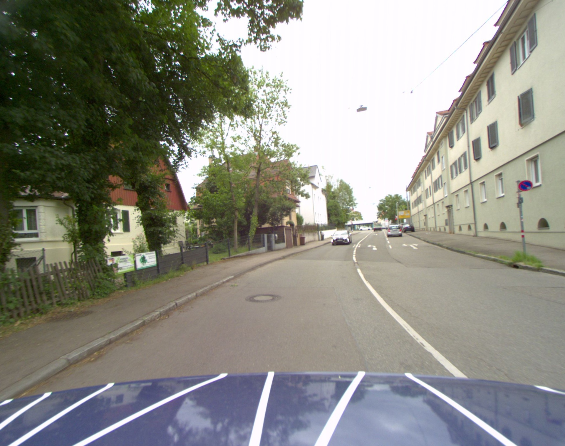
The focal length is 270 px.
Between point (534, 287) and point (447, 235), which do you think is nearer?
point (534, 287)

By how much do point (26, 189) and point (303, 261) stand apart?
41.2 ft

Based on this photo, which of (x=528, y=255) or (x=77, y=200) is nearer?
(x=77, y=200)

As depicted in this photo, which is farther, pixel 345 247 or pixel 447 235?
pixel 447 235

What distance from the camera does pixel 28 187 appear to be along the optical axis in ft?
14.4

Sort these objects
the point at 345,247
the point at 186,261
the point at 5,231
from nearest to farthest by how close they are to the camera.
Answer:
the point at 5,231 → the point at 186,261 → the point at 345,247

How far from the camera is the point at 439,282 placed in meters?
8.20

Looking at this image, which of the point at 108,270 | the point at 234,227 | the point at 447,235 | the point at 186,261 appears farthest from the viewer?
the point at 447,235

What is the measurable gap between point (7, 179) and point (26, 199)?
0.48m

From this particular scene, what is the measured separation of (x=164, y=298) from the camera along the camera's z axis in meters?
6.49

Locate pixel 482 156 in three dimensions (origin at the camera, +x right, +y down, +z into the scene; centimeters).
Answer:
(1359, -447, 1916)

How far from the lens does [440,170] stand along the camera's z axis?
32274 mm

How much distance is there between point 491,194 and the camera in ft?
60.2

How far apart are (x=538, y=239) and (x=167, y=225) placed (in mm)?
17021

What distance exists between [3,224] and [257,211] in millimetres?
17944

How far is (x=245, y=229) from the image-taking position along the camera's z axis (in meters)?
23.1

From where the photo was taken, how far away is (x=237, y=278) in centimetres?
929

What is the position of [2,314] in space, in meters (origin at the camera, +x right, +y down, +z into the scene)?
(-4.69, 1.53, 4.20)

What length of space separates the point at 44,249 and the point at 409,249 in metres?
22.5

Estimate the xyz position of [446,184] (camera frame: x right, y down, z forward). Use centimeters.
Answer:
(1742, -401, 2958)

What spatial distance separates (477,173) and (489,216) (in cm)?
355

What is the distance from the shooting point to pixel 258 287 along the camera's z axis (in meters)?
8.17

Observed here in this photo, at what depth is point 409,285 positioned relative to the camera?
7.83 m
